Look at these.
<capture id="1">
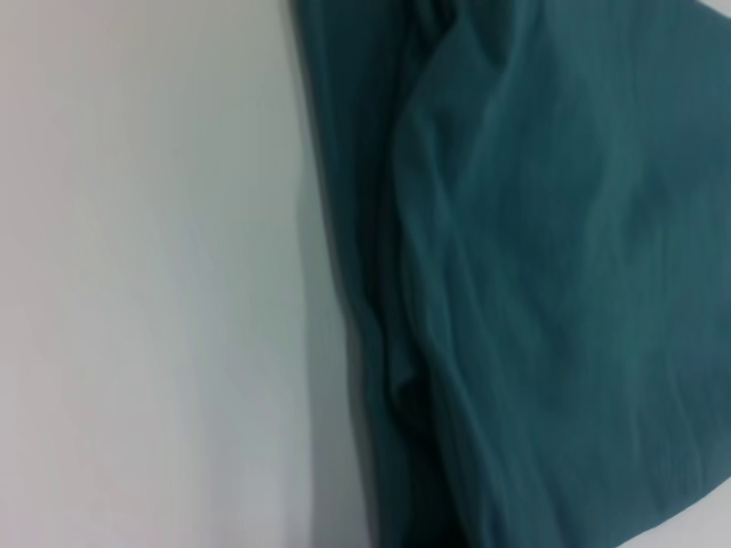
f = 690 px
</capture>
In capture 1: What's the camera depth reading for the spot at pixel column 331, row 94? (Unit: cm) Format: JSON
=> {"result_cm": 20.0}
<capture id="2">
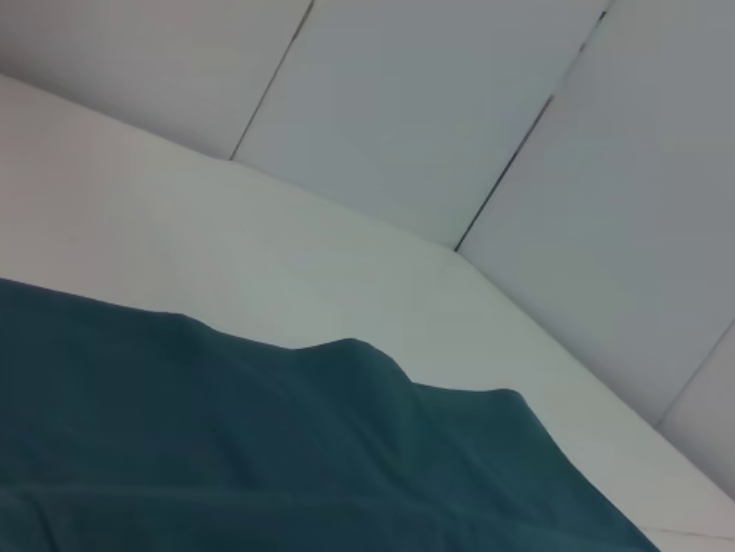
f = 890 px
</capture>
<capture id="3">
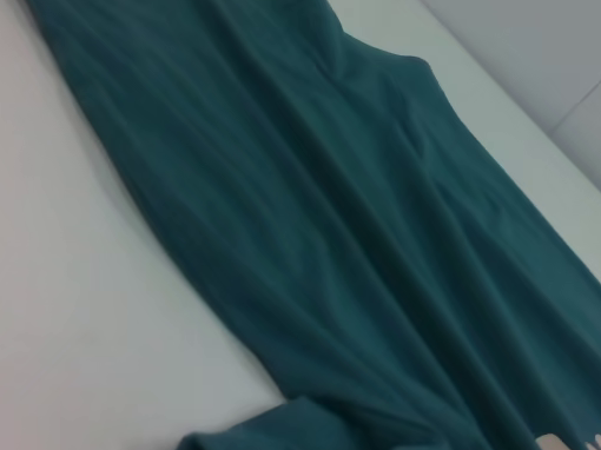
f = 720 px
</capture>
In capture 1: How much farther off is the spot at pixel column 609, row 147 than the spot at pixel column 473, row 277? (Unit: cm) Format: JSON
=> {"result_cm": 4.5}
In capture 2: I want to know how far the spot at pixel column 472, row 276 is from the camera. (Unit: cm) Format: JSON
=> {"result_cm": 118.6}
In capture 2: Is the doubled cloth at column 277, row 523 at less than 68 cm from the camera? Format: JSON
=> {"result": true}
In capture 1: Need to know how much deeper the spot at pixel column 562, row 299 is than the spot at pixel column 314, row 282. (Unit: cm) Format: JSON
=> {"result_cm": 5.7}
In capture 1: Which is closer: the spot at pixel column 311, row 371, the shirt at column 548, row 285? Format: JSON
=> {"result": "spot at pixel column 311, row 371"}
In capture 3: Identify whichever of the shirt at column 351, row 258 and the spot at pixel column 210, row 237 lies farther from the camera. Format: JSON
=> {"result": "shirt at column 351, row 258"}
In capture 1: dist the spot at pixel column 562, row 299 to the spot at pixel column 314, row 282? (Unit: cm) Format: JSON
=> {"result_cm": 10.1}
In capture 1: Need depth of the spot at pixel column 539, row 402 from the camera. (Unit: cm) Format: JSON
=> {"result_cm": 23.4}
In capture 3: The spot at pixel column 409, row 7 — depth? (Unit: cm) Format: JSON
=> {"result_cm": 110.6}
